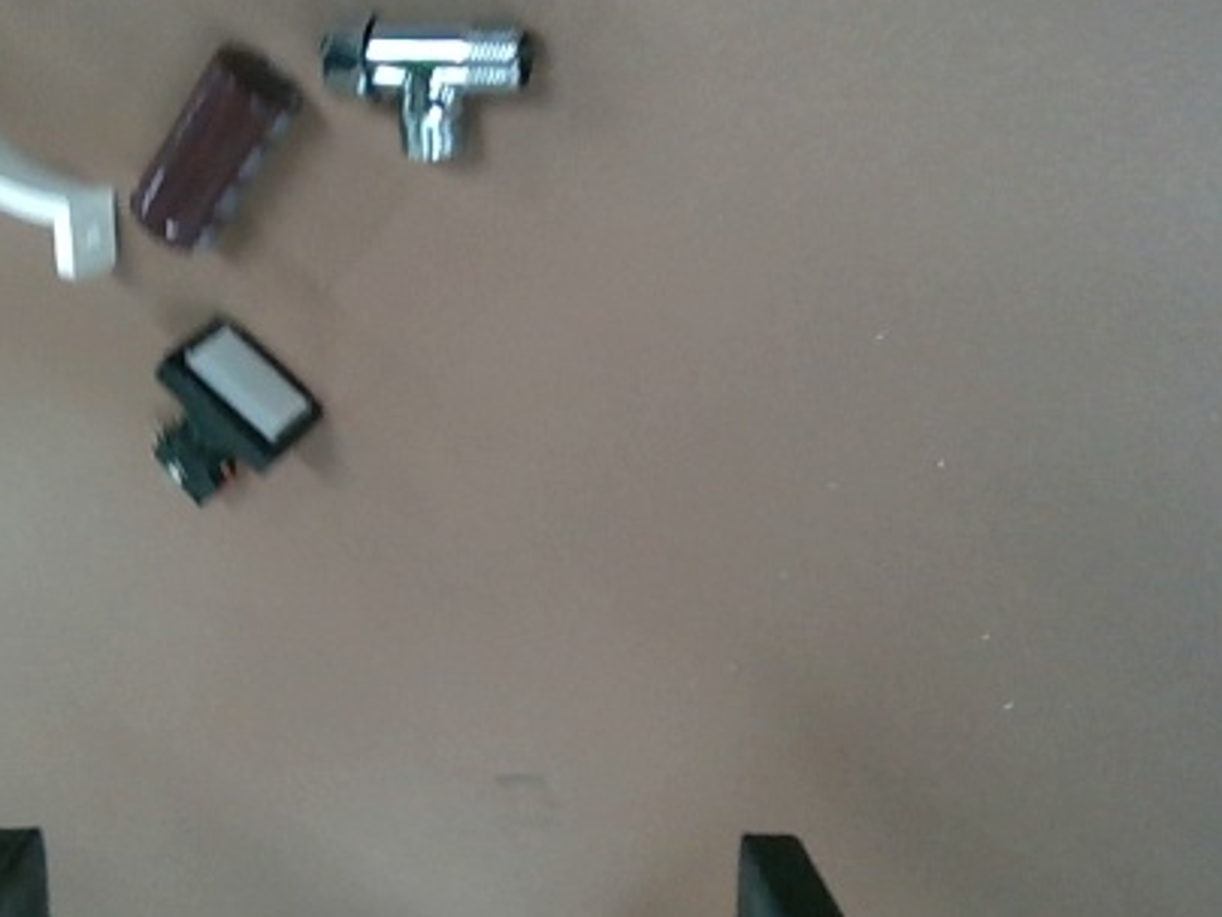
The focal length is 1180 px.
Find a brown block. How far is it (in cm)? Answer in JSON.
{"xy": [219, 149], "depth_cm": 35.2}
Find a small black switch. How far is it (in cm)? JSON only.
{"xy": [234, 404], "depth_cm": 38.6}
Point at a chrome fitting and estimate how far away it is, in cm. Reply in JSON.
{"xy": [428, 65], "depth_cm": 32.4}
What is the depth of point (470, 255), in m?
0.365
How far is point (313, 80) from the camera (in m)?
0.359
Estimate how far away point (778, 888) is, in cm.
13.4
